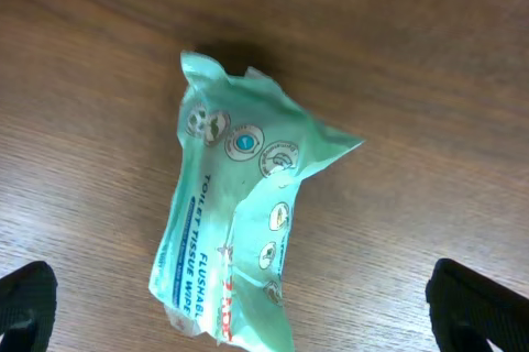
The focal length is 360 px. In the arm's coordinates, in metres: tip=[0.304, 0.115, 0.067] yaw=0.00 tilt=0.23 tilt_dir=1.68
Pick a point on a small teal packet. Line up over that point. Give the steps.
Small teal packet: pixel (257, 144)
Going straight down, the gripper lands at: (254, 221)
Gap right in the picture ~ 0.001 m
Gap up in the picture ~ 0.031 m
Picture right, in the arm's axes = (cos(yaw), sin(yaw)) = (cos(0.00), sin(0.00)) = (1.000, 0.000)
Picture up, in the arm's axes = (-sin(yaw), cos(yaw)) = (0.000, 1.000)
Move = gap right * picture right + gap up * picture up = 0.001 * (1.000, 0.000) + 0.031 * (0.000, 1.000) = (0.001, 0.031) m
New position = tip + move = (0.304, 0.115) + (0.001, 0.031) = (0.305, 0.146) m
Length of the move = sqrt(0.001**2 + 0.031**2) = 0.031 m
Lined up already (within 0.02 m)? 0.031 >= 0.02, so no
